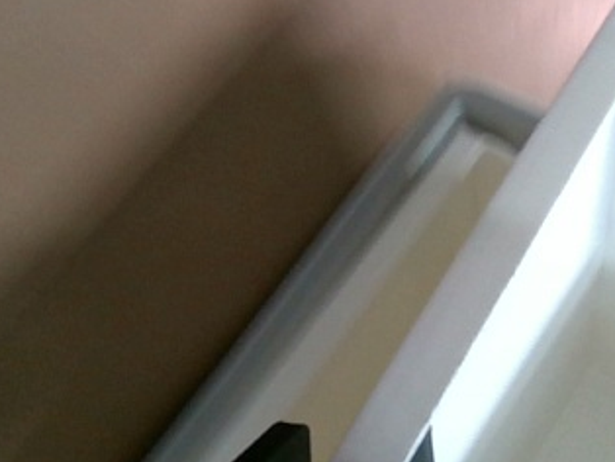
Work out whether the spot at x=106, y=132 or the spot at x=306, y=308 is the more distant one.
I think the spot at x=306, y=308.
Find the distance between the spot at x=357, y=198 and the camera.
272 millimeters or so.
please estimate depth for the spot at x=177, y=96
Maybe 190 millimeters.
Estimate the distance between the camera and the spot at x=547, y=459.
Approximately 289 millimeters.
